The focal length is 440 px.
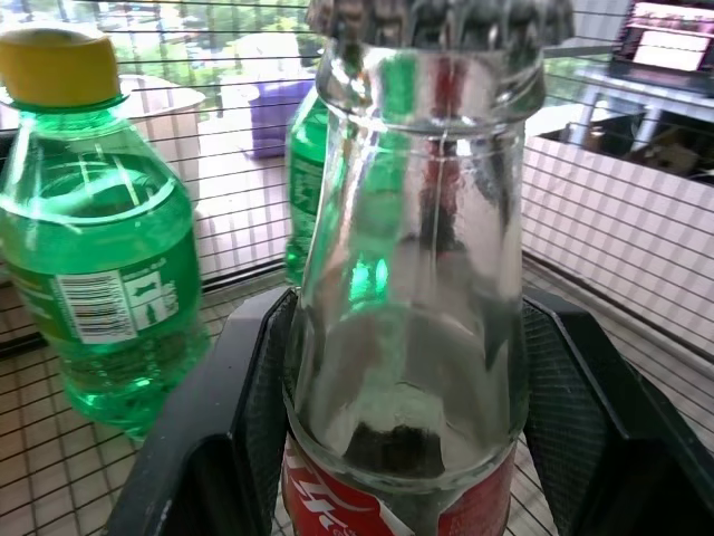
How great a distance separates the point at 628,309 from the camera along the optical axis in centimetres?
32.8

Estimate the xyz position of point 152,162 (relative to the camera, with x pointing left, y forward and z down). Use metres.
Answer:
(0.072, 0.153, -0.038)

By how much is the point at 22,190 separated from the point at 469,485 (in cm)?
14.8

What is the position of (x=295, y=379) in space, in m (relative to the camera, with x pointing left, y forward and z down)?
(0.011, 0.075, 0.019)

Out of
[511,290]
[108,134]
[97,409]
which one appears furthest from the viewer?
[97,409]

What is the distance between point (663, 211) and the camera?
0.37 meters

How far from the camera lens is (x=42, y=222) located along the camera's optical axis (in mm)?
134

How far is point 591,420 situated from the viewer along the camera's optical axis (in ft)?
0.21

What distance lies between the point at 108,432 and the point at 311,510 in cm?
19.4

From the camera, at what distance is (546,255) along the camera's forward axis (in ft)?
1.22

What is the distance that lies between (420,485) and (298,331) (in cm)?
3.1

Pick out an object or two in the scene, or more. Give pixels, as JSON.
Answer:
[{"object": "bottle", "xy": [413, 279]}]

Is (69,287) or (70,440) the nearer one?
(69,287)

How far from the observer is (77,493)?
20.2 centimetres

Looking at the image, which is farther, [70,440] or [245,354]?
[70,440]

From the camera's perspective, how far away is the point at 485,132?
6.5 centimetres

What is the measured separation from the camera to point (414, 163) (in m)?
0.07
